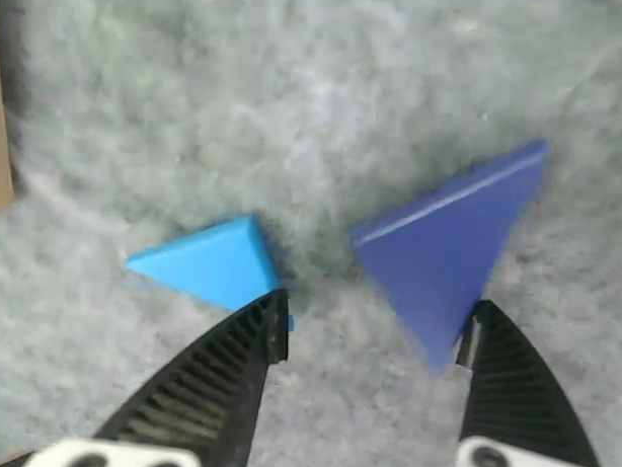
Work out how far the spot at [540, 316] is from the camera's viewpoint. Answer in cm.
13.2 centimetres
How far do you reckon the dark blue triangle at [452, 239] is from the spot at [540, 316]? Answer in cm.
4.4 centimetres
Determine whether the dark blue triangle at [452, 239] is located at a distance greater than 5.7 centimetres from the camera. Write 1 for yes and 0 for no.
1
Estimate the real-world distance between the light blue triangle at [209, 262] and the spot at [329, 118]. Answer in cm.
4.9 centimetres
